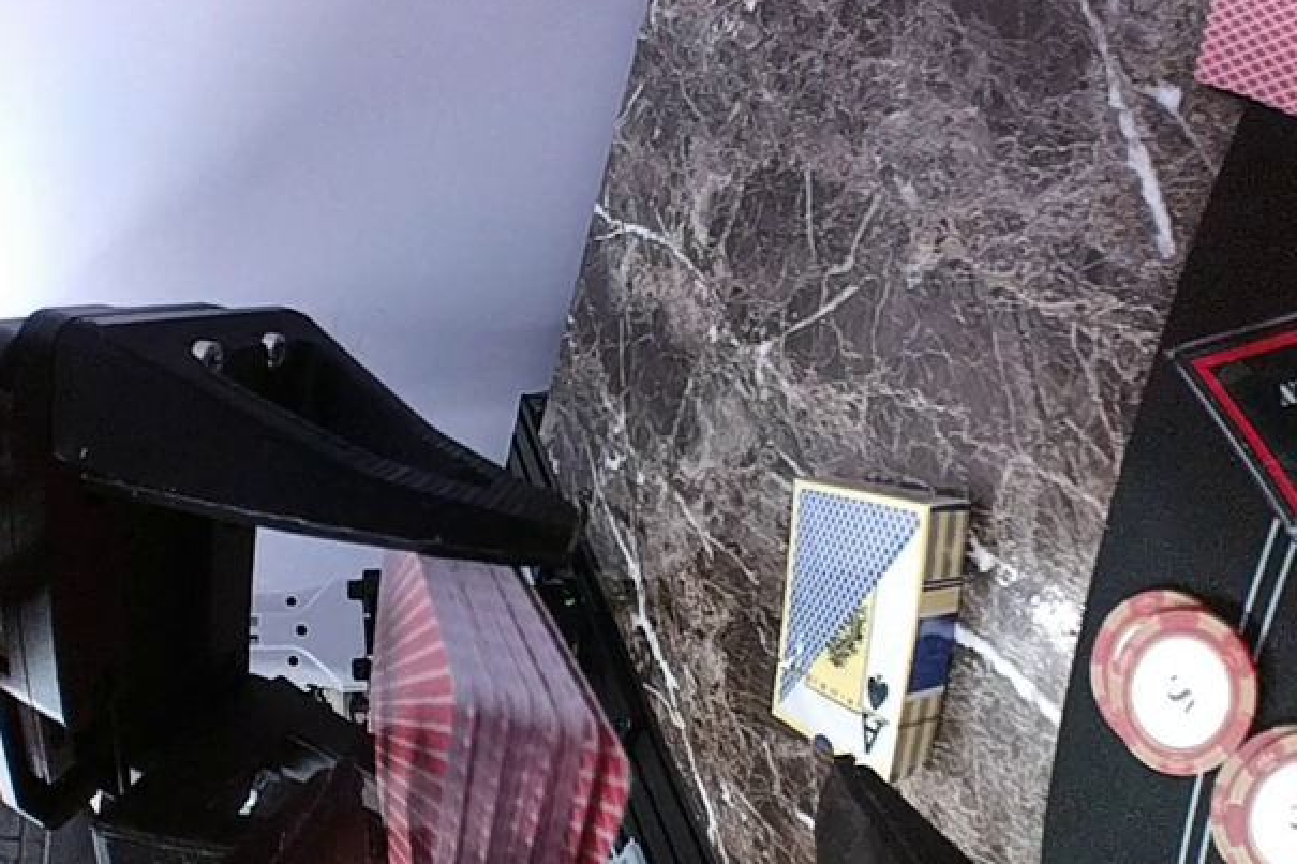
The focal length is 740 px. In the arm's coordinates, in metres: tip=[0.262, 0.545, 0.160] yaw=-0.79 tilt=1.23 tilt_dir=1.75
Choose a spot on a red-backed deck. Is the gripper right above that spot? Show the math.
Red-backed deck: pixel (494, 781)
Going straight down, the gripper lands at: (593, 809)
Error right in the picture ≈ 0.018 m, ignoring height (the point only appears left of the landing spot because of the viewpoint)
Error up in the picture ≈ 0.013 m
Picture right, in the arm's axes = (cos(yaw), sin(yaw)) = (cos(-0.79), sin(-0.79)) = (0.704, -0.710)
Picture up, in the arm's axes = (-sin(yaw), cos(yaw)) = (0.710, 0.704)
Move = error right × picture right + error up × picture up = 0.018 × (0.704, -0.710) + 0.013 × (0.710, 0.704) = (0.022, -0.004) m
Target = tip + move = (0.262, 0.545) + (0.022, -0.004) = (0.284, 0.541) m
Distance to move = √(0.022² + (-0.004)²) = 0.022 m
Lined up (within 0.02 m)? 0.022 ≥ 0.02, so no
